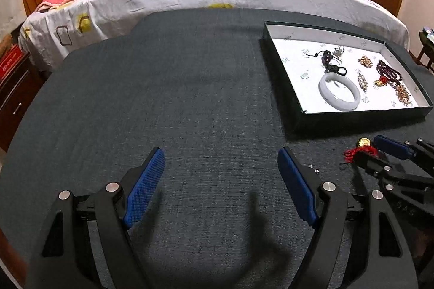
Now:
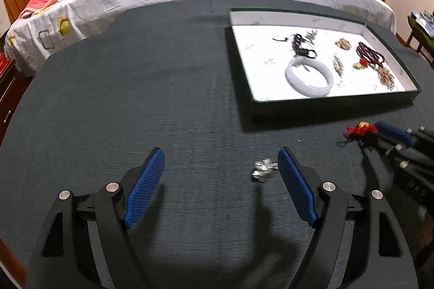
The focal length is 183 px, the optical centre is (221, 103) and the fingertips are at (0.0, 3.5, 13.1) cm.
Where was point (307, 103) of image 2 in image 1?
[338, 116]
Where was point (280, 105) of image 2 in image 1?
[319, 117]
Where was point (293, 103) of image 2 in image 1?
[328, 116]
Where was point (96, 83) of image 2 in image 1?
[119, 83]
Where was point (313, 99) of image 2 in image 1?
[343, 113]
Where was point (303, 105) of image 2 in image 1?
[334, 118]
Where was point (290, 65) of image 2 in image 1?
[323, 80]
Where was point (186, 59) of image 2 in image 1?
[216, 66]
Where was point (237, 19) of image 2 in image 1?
[272, 33]
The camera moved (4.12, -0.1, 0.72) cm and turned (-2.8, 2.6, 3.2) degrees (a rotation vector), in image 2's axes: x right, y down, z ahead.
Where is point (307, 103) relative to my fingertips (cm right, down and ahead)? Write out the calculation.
Same point in image 1: (338, 116)
Lens distortion: too large to triangulate
Depth: about 16.3 cm
Right of the camera: about 8.3 cm
Down from the camera: about 0.0 cm
Offset = (right, down, depth) - fingertips = (8.3, 0.0, 16.3) - (0.0, 3.5, 13.1) = (8.3, -3.5, 3.2) cm
Would the fingertips close on that exact spot? no
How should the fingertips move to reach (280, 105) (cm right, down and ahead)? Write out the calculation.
Same point in image 1: (319, 117)
Lens distortion: too large to triangulate
Depth: about 16.1 cm
Right of the camera: about 5.4 cm
Down from the camera: about 0.2 cm
Offset = (right, down, depth) - fingertips = (5.4, 0.2, 16.1) - (0.0, 3.5, 13.1) = (5.4, -3.3, 3.0) cm
Would the fingertips close on that exact spot? no
